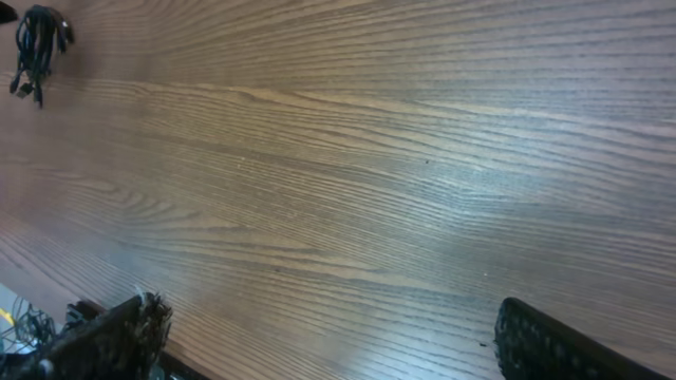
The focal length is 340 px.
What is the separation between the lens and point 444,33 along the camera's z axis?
308 mm

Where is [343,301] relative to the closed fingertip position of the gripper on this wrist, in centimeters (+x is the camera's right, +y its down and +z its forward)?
(0.9, 8.1, 25.5)

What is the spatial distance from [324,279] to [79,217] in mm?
469

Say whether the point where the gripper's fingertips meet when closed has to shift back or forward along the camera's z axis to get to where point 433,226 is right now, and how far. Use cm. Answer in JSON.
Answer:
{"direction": "forward", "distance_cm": 21.6}

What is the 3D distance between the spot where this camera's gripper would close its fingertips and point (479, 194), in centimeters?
23.6

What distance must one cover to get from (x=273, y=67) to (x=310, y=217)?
0.178 meters

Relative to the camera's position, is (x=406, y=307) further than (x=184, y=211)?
No

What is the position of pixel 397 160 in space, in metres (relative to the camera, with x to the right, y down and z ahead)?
(0.060, -0.026, 0.326)

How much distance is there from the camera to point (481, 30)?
0.966 feet

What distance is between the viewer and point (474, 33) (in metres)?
0.297

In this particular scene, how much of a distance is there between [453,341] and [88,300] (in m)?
0.570

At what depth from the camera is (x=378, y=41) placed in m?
0.336

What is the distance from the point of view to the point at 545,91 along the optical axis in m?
0.272

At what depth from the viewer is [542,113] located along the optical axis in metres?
0.273

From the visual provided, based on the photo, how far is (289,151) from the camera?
0.381 meters

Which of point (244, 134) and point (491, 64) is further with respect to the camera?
point (244, 134)

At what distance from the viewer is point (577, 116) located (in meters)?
0.263

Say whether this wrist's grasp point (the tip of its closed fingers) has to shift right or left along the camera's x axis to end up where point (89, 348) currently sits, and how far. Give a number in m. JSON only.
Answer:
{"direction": "left", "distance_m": 0.047}

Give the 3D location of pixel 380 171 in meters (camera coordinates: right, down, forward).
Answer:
(0.044, -0.016, 0.333)

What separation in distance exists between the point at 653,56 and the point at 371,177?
0.230 metres

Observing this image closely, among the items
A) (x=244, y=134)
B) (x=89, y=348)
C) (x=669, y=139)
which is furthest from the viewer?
(x=244, y=134)

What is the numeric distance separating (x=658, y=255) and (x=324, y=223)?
0.880 ft

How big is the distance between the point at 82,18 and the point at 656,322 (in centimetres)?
82.4

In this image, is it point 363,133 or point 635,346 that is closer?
point 635,346

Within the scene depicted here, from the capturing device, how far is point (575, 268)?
0.262 metres

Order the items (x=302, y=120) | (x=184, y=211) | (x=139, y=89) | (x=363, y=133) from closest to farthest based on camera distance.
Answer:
(x=363, y=133) < (x=302, y=120) < (x=184, y=211) < (x=139, y=89)

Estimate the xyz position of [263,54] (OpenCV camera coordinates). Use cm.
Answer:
(-8.3, -15.6, 39.9)
